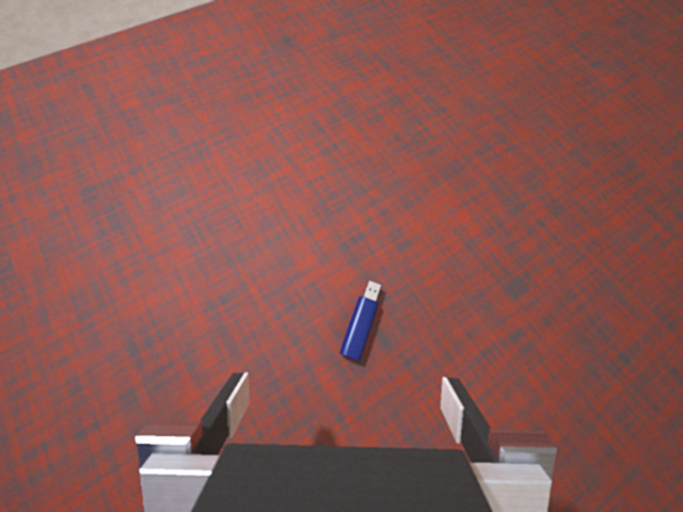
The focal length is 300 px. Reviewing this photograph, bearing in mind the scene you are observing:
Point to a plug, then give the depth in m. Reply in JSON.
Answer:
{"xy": [361, 323], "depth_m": 0.191}

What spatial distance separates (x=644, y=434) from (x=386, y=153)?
255 millimetres

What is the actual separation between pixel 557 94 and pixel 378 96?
0.171m

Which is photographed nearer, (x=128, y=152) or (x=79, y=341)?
(x=79, y=341)

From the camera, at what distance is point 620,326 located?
0.210 metres

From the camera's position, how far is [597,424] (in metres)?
0.188

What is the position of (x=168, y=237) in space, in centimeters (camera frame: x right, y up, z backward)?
(-12.4, 1.3, -21.6)

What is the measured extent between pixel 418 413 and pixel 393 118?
23.0cm

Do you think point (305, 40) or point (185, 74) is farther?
point (305, 40)

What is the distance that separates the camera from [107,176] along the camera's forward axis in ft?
0.756

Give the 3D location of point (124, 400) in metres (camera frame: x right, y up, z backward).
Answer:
(-0.130, -0.086, -0.180)

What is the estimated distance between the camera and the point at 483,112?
271 mm

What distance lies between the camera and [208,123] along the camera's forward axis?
9.93 inches

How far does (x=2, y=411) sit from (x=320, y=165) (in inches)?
9.93

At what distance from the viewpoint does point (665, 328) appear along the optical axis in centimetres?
21.1

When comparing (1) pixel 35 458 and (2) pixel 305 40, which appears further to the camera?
(2) pixel 305 40

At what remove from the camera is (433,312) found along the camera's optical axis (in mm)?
207

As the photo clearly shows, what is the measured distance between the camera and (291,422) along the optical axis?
0.180 meters
